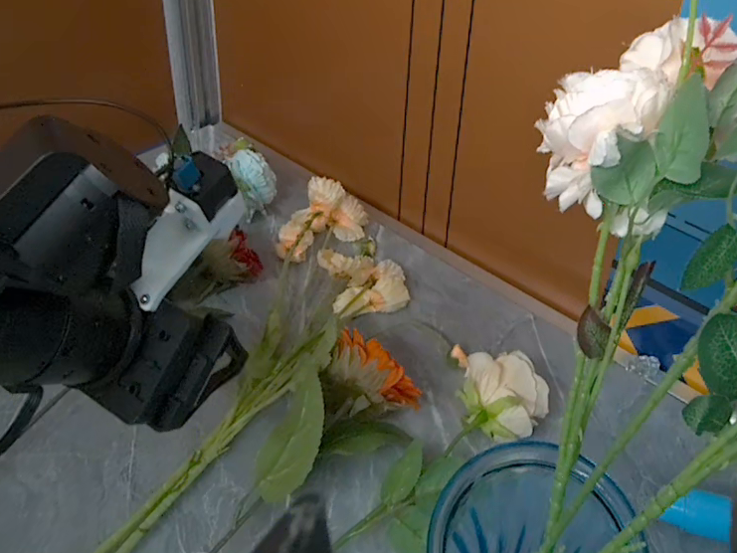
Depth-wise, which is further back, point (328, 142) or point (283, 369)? Point (328, 142) lies farther out.
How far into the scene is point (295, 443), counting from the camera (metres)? It's roughly 0.563 m from the lens.
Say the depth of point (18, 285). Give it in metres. That's 0.377 m.
